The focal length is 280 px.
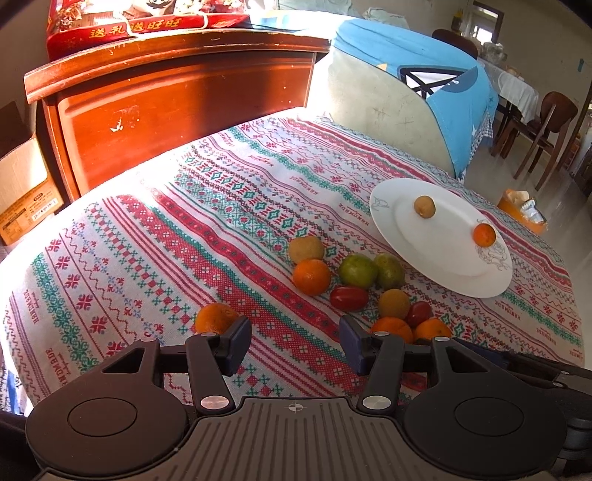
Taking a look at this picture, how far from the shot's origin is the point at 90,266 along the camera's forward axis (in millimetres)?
194

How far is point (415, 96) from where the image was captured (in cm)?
37.3

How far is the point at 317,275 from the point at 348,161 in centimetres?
24.0

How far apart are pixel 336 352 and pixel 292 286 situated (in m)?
0.063

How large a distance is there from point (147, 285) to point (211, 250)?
0.063 meters

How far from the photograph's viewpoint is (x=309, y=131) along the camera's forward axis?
428 millimetres

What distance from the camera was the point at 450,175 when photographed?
42.1cm

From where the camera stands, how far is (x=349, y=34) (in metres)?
0.369

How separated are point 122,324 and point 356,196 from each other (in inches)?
11.03

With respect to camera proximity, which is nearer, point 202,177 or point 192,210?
point 192,210

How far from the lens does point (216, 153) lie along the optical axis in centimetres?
33.2

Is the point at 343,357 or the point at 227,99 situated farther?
the point at 227,99

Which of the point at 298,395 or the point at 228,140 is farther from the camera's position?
the point at 228,140

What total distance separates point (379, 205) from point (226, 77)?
0.262 m

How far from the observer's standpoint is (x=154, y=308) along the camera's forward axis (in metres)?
0.184

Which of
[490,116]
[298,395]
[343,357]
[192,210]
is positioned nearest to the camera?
[298,395]

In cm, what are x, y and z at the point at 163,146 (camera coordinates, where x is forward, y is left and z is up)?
(29.9, 16.8, 13.7)

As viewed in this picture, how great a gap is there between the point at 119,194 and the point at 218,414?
28.1 cm

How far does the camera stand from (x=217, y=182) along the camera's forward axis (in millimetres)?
289

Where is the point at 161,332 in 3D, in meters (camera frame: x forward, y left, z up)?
(0.172, 0.095, -0.053)

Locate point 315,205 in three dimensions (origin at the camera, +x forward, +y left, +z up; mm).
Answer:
(294, -19, 55)

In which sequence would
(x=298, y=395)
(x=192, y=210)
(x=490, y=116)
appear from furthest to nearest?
(x=490, y=116), (x=192, y=210), (x=298, y=395)

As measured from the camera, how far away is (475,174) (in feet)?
4.739
